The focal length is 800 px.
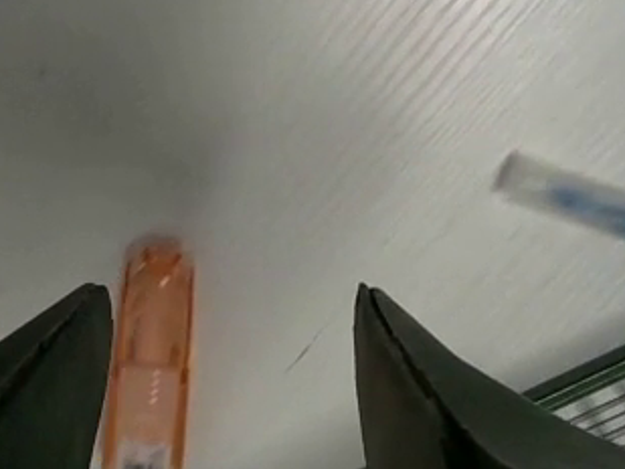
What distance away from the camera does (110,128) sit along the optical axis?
0.228 metres

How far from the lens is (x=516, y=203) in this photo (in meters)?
0.245

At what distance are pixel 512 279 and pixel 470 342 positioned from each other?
0.083 feet

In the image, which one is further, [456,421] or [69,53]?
[69,53]

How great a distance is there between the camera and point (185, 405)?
261 mm

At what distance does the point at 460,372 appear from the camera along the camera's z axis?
102 mm

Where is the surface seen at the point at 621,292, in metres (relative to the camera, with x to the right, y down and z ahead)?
(0.099, 0.018, 0.260)

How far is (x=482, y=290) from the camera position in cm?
25.7

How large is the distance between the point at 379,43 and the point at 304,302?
8.4cm

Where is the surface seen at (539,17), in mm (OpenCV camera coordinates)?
(63, -61, 224)

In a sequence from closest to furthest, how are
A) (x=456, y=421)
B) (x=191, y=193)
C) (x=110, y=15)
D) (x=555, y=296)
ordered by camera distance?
(x=456, y=421), (x=110, y=15), (x=191, y=193), (x=555, y=296)

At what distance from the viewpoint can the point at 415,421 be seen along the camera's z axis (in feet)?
0.297

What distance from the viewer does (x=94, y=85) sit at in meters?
0.222

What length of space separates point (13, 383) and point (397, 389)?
0.154ft

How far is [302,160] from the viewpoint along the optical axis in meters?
0.236

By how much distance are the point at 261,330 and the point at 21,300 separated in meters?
0.077

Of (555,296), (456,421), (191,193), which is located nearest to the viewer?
(456,421)

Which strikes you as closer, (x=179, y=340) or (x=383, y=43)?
(x=383, y=43)

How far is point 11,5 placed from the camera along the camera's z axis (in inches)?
8.34

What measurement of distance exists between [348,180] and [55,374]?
144mm

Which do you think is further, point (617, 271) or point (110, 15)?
point (617, 271)

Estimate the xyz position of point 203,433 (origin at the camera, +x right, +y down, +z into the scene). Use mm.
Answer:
(-38, 68, 271)

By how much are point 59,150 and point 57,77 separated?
0.071 feet
